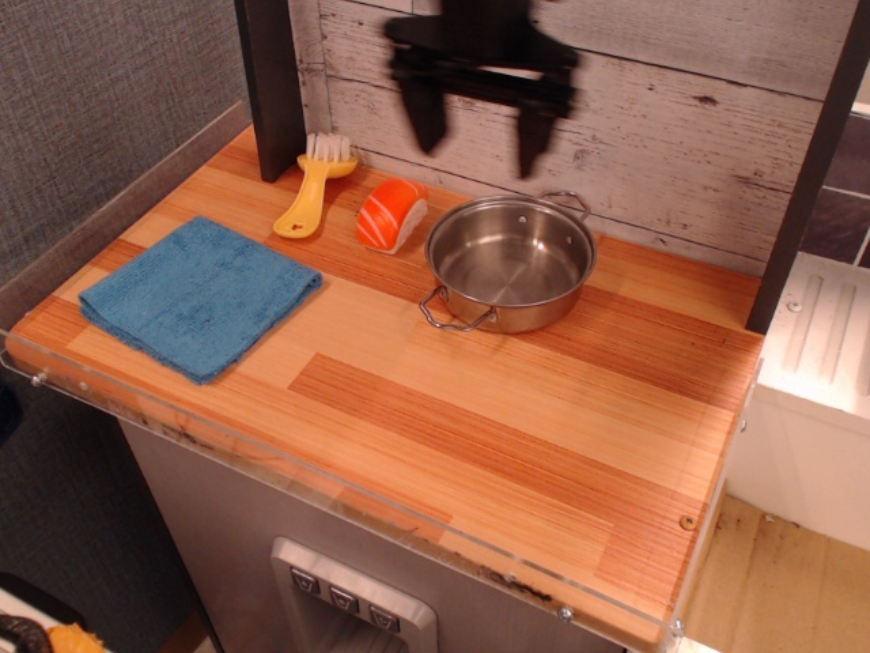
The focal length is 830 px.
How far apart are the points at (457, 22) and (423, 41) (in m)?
0.028
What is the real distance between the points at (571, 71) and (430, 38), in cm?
7.1
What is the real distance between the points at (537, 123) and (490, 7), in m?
0.058
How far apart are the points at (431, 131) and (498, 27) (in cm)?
7.9
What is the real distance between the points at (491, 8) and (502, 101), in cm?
5.2
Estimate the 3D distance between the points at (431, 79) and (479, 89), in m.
0.026
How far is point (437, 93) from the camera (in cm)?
42.9
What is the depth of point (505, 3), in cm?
36.8
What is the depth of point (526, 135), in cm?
39.6
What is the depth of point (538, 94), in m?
0.381
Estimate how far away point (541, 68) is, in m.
0.371
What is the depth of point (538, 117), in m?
0.384
